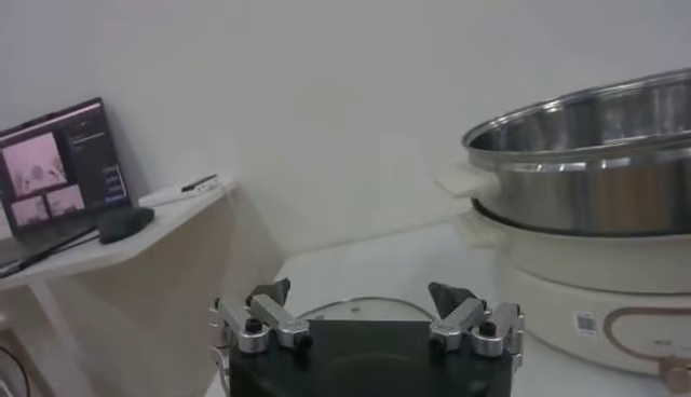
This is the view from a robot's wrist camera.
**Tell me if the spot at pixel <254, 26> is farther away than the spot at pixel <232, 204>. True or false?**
false

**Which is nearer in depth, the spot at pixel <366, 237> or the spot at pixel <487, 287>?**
the spot at pixel <487, 287>

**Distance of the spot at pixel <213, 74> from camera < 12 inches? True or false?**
false

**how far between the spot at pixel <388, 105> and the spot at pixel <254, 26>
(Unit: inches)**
12.0 inches

